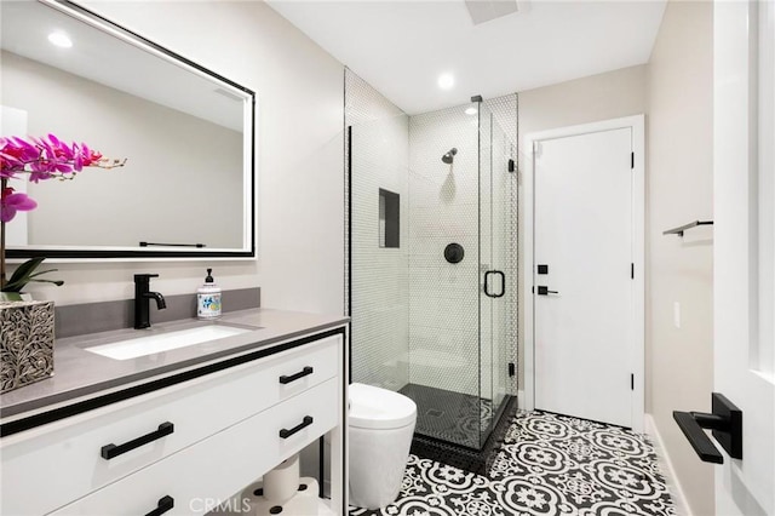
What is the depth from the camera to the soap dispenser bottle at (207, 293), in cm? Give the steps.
Edge pixels: (209, 267), (209, 318)
True span across the view ≈ 20.5 cm
Span in the image = 318 − 267 = 51 px
Focal length ≈ 370 px
Distance = focal length × true span / span in the image = 370 × 20.5 / 51 = 148.7 cm
